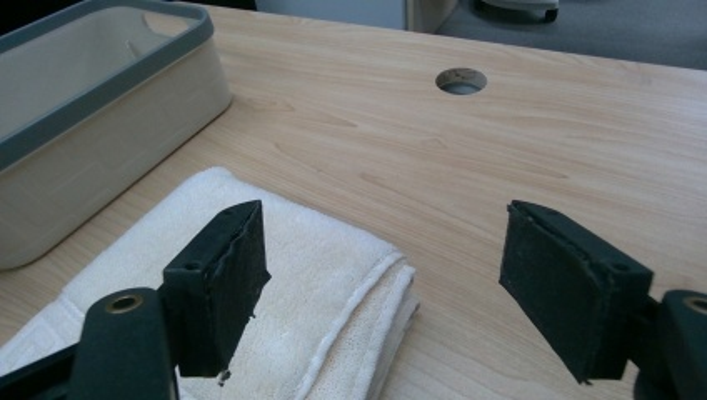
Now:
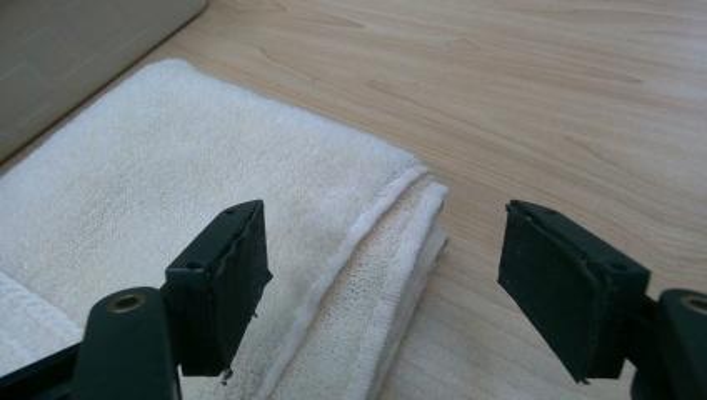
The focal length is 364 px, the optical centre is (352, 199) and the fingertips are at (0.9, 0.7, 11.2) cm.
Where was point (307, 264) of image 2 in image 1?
[318, 325]
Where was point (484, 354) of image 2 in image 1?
[447, 391]
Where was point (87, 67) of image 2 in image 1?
[137, 160]
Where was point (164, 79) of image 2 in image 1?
[213, 186]
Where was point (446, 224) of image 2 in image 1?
[419, 290]
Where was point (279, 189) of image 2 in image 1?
[298, 270]
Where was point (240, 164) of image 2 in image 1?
[270, 251]
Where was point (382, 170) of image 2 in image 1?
[369, 258]
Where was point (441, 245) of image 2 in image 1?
[413, 309]
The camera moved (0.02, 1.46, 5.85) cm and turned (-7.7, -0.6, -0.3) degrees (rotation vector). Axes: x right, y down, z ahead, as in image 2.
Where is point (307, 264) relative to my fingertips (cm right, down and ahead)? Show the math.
Match in image 1: (318, 325)
Lens distortion: small, but the parallax is too slight for a reliable depth
Estimated depth ≈ 11.3 cm
Right of the camera = (x - centre x) · depth / focal length = (307 - 352) · 11.3 / 364 = -1.4 cm
Down from the camera = (y - centre y) · depth / focal length = (264 - 199) · 11.3 / 364 = 2.0 cm
Offset = (right, down, depth) - fingertips = (-1.4, 2.0, 11.3) - (0.9, 0.7, 11.2) = (-2.3, 1.3, 0.1) cm
Between the fingers? maybe
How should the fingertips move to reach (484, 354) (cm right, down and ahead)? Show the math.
Match in image 1: (447, 391)
Lens distortion: small
Without the rotation = (447, 391) rotated by (7.7, 0.6, 0.3) degrees = (445, 333)
Shift in x = 445 - 484 = -39 px
Pixels from centre = 445 - 352 = 93 px
Depth = (focal length · move right - pixels from centre · move ahead) / shift = (364 · 0.02 - 93 · 5.85) / (-39) = (7.28 - 544.05) / (-39) = -536.77 / (-39) = 13.8 cm
Right of the camera = (x - centre x) · depth / focal length = (484 - 352) · 13.8 / 364 = 5.0 cm
Down from the camera = (y - centre y) · depth / focal length = (354 - 199) · 13.8 / 364 = 5.9 cm
Offset = (right, down, depth) - fingertips = (5.0, 5.9, 13.8) - (0.9, 0.7, 11.2) = (4.1, 5.2, 2.6) cm
Between the fingers? no
